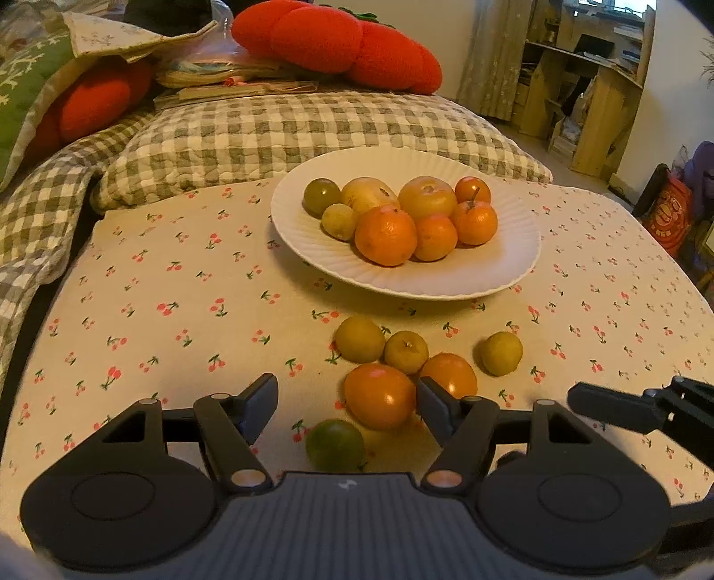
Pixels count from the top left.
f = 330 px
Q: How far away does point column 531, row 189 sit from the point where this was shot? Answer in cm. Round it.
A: 38 centimetres
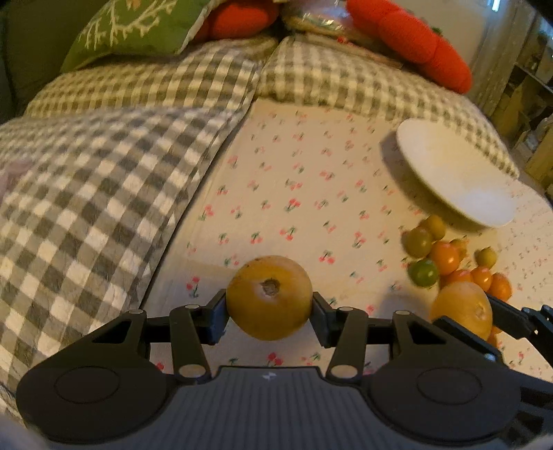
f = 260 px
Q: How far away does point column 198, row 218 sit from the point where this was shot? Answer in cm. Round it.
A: 24 centimetres
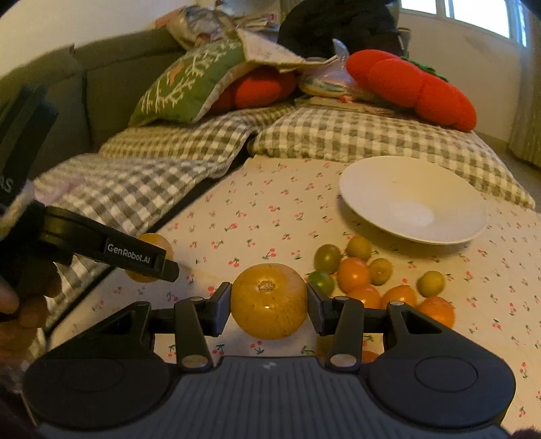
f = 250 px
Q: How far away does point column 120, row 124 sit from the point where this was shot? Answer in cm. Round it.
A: 68 centimetres
